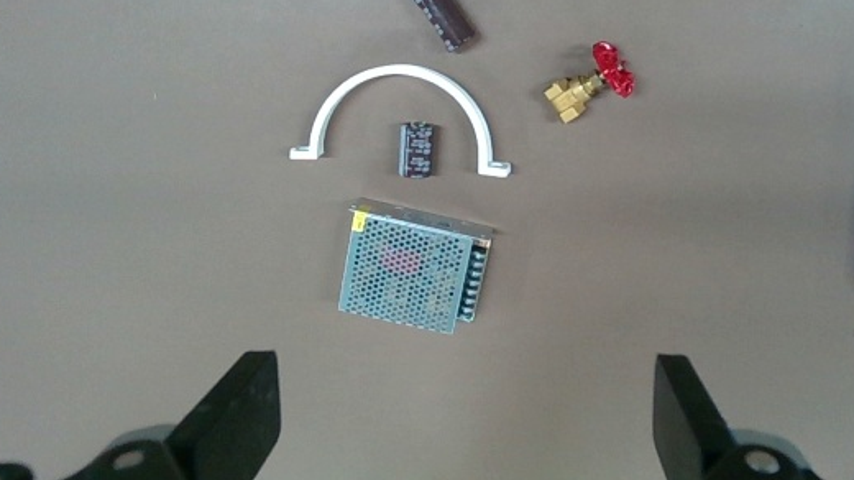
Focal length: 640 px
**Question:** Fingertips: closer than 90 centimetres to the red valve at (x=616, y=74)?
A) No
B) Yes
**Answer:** B

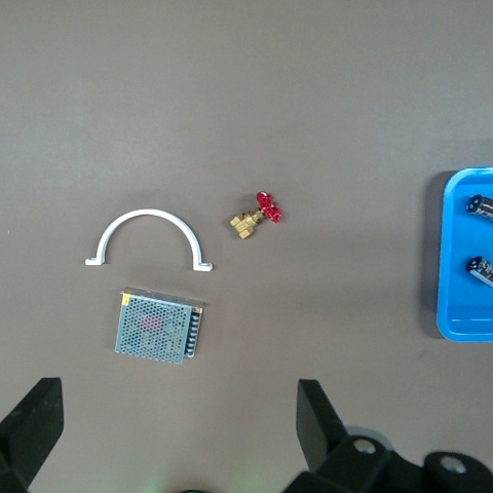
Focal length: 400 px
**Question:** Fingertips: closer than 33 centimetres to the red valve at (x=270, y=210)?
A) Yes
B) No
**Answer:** B

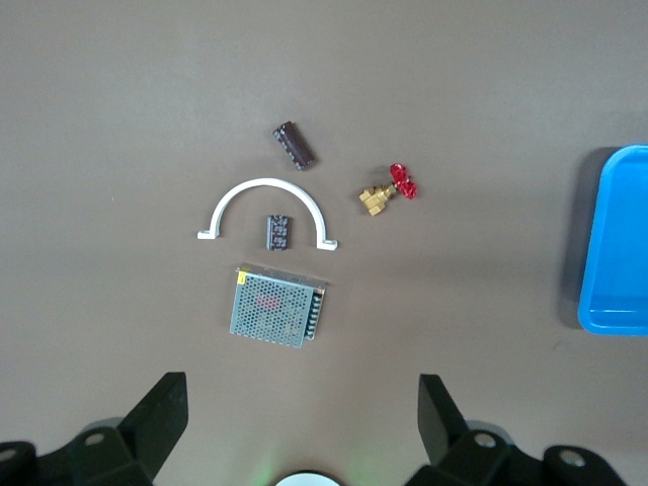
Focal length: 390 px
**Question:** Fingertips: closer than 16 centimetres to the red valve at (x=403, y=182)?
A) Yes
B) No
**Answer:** B

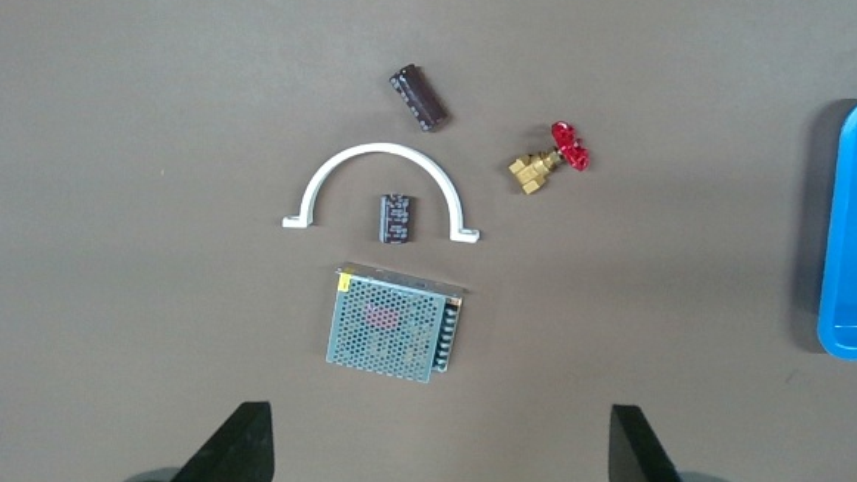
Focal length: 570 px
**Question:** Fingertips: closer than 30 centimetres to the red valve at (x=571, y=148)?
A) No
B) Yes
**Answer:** A

